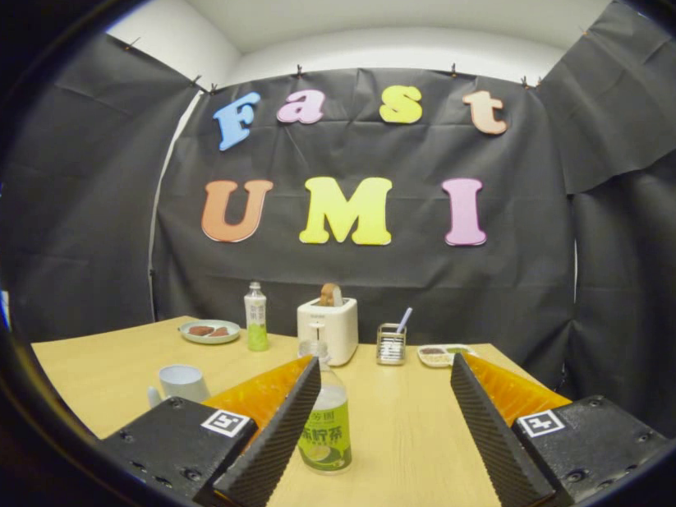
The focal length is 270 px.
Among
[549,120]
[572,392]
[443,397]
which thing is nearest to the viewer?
[443,397]

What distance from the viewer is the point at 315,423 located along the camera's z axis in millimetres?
215

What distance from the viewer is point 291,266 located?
91.6 cm

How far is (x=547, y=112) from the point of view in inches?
27.45

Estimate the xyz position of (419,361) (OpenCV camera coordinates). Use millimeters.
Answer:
(192, 315, 590)

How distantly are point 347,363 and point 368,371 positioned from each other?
0.074 metres

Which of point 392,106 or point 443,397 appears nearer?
point 443,397

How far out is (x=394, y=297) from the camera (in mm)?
836

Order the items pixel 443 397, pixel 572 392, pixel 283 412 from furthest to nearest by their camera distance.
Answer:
1. pixel 572 392
2. pixel 443 397
3. pixel 283 412

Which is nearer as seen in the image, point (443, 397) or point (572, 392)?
point (443, 397)

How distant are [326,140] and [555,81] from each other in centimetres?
106.1

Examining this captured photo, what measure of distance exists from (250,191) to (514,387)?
1059 millimetres

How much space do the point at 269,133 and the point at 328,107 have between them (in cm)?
27.7

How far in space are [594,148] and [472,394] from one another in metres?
0.982

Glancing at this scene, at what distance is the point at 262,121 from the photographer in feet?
3.350

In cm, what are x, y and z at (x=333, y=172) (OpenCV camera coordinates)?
(-2.4, -33.7, 93.5)

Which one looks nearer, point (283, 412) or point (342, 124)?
point (283, 412)

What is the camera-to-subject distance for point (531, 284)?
0.694 meters

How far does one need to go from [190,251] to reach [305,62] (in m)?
1.198

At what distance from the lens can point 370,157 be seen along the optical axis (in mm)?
909

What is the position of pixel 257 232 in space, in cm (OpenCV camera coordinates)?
(-30.4, -8.9, 95.7)

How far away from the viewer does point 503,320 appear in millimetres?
724

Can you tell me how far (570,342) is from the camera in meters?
0.584
